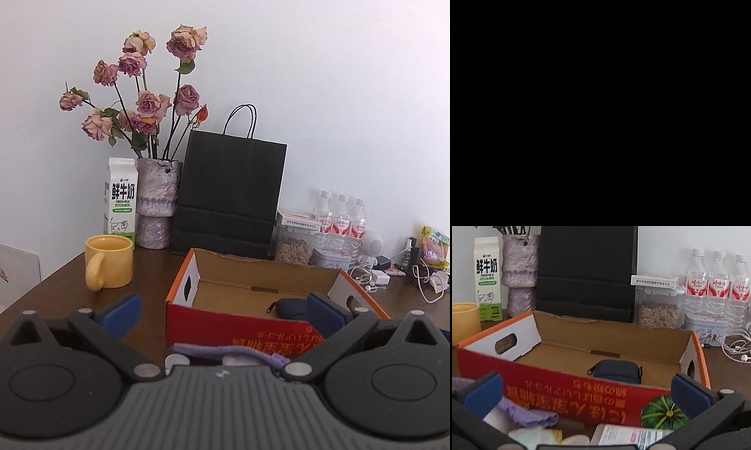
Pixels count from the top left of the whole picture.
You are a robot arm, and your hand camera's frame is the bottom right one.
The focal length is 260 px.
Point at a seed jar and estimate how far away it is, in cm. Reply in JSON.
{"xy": [659, 311], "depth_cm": 60.0}
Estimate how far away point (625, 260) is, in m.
0.599
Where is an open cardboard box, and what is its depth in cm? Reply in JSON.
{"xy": [573, 389], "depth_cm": 27.7}
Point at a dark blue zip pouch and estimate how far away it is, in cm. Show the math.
Pixel: (617, 370)
Edge pixels: (593, 366), (642, 374)
Size in pixels = √((642 − 593)² + (374 − 366)²) = 50 px
Real size ≈ 7.7 cm
Depth = focal length × real size ÷ size in pixels = 260 × 7.7 ÷ 50 = 40.0 cm
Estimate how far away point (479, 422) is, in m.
0.066
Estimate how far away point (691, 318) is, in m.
0.572
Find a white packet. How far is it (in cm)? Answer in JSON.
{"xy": [622, 438], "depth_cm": 21.3}
